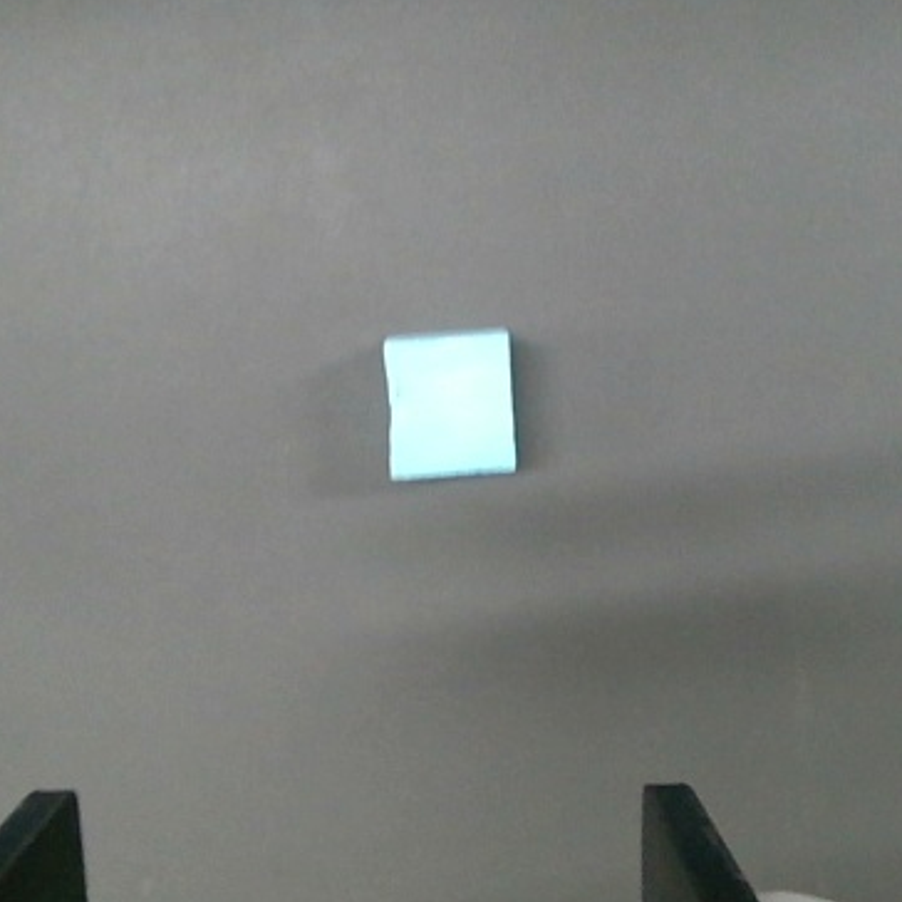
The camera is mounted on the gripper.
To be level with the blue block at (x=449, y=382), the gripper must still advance 0.28 meters.
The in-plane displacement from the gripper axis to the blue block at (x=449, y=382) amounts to 0.02 meters right and 0.08 meters up.
